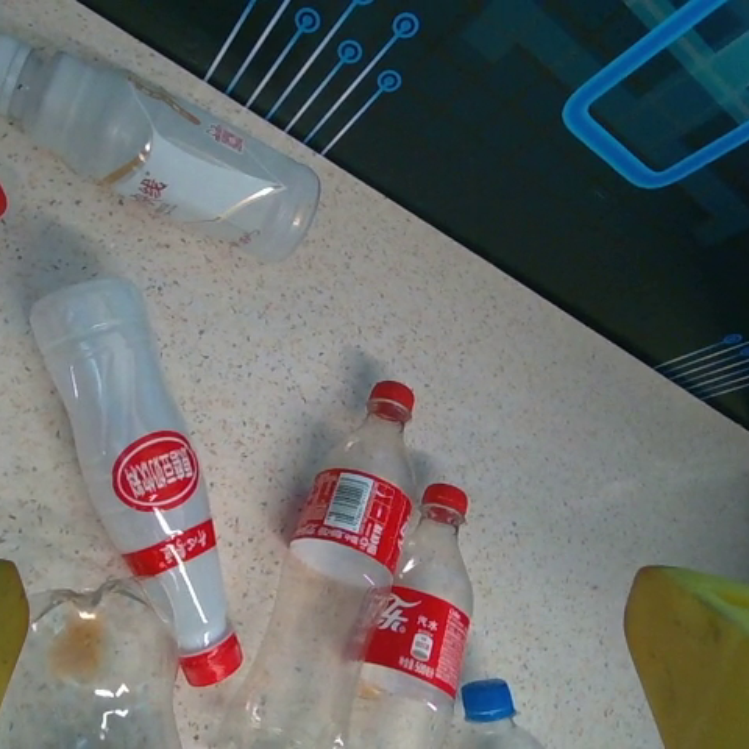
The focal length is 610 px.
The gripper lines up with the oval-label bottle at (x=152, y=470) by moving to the left.
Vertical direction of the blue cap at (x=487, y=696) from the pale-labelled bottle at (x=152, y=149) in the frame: down
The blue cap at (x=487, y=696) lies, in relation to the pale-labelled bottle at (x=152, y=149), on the right side of it in the image.
